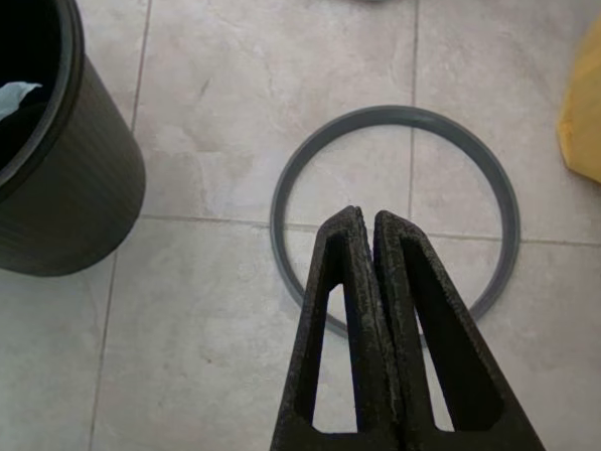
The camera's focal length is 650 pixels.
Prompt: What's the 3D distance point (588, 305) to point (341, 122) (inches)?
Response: roughly 12.3 inches

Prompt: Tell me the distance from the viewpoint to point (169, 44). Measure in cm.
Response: 71.9 centimetres or so.

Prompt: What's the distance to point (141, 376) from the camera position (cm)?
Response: Roughly 64.3 centimetres from the viewpoint.

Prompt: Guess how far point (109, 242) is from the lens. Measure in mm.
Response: Around 647 millimetres.

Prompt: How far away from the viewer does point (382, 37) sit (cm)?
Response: The depth is 71.0 centimetres.

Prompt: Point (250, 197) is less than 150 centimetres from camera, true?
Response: Yes

